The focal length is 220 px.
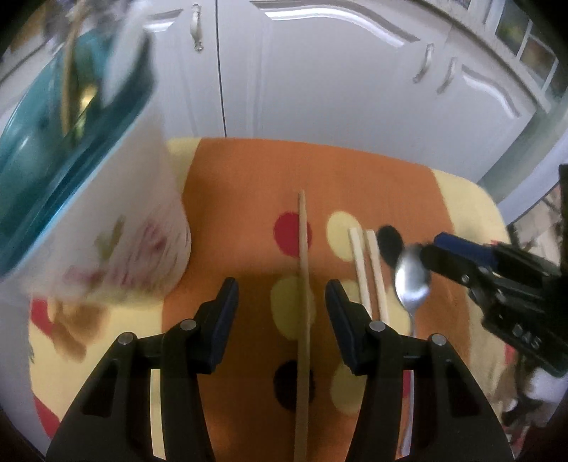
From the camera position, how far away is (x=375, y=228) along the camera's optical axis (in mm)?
168

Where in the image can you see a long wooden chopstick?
[304,284]

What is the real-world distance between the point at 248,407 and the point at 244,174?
177 millimetres

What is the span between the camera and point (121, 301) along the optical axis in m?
0.089

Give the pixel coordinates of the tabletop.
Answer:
(355, 178)

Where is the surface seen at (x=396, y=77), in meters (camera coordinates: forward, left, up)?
(0.324, -0.243, 0.325)

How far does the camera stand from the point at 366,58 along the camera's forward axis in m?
0.302

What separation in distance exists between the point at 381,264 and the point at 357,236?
0.029 metres

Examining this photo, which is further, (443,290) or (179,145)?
(179,145)

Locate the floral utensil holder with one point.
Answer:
(107, 199)

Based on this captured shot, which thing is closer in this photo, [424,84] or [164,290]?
[164,290]

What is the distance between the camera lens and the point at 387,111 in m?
0.410

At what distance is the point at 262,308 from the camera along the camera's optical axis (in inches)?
5.33

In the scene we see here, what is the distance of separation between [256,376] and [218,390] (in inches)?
1.06

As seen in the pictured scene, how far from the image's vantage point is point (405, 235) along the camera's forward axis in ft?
0.554

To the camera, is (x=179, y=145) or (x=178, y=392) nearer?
(x=178, y=392)

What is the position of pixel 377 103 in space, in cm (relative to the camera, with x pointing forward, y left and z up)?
(39.6, -21.8, 29.1)

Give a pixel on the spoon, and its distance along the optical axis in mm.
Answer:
(412, 277), 144 mm

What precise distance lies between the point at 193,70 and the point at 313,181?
1.299ft

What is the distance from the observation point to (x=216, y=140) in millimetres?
198

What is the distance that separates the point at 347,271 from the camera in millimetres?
151
